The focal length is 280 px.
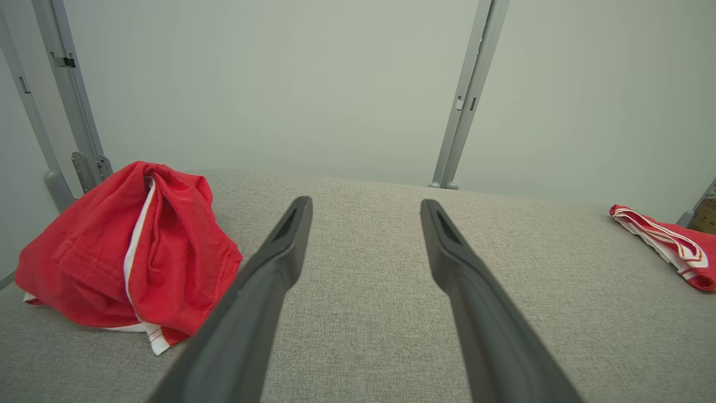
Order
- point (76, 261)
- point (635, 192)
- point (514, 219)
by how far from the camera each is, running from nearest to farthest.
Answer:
point (76, 261) < point (514, 219) < point (635, 192)

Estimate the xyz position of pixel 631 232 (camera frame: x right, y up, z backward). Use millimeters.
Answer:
(438, -64, -416)

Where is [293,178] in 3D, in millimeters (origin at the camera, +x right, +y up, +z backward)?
(-102, 22, -438)

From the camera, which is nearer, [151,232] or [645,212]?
[151,232]

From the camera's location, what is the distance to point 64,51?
0.49 m

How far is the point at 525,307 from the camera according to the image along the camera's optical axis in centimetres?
26.4

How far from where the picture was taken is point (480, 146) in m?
0.73

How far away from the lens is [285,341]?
0.694ft

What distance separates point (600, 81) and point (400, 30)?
0.52 metres

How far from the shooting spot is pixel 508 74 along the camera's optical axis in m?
0.65

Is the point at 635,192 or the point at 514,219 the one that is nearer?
the point at 514,219

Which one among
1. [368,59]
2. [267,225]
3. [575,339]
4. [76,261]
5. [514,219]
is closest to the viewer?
[76,261]

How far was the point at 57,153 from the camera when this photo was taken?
54.7 cm

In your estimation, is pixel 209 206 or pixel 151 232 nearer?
pixel 151 232

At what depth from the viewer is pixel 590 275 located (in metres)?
0.31

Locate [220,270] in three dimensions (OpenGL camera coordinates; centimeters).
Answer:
(-11.7, -6.8, -23.2)

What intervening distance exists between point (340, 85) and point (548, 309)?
0.56 metres

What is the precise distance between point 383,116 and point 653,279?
55.6cm

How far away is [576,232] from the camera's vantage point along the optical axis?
0.40 meters

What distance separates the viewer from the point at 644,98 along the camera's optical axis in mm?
672

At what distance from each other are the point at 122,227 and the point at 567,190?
3.271 feet

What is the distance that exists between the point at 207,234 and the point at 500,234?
1.134ft

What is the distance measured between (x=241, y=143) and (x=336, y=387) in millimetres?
590
